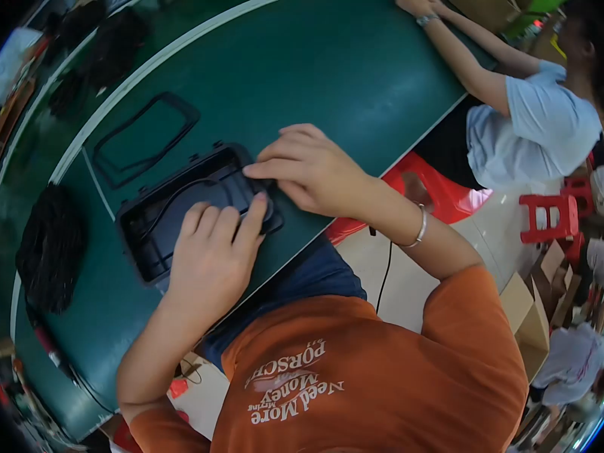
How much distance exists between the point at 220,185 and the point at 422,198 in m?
1.04

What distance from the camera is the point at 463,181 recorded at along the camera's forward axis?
539 millimetres

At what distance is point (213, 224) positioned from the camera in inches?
8.04

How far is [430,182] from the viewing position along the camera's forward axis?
65.7cm

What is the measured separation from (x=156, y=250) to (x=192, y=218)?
0.09 meters

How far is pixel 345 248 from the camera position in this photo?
1.02 metres

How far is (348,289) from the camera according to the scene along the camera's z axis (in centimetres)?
47.1

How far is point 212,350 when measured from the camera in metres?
0.45

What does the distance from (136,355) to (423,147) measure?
0.78m

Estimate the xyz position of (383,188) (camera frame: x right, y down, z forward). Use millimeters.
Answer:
(93, -43, 251)

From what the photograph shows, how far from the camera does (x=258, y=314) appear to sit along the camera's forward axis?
0.43 metres

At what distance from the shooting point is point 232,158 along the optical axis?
0.853 feet

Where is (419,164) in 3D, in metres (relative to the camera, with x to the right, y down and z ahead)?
(0.364, -0.194, 0.632)

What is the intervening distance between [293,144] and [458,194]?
617 mm

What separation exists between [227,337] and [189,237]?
1.061 feet

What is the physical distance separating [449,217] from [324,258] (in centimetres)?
45.9

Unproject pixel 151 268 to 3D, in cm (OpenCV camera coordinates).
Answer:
(-18.2, 5.1, 23.3)

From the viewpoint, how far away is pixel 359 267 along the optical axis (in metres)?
1.05
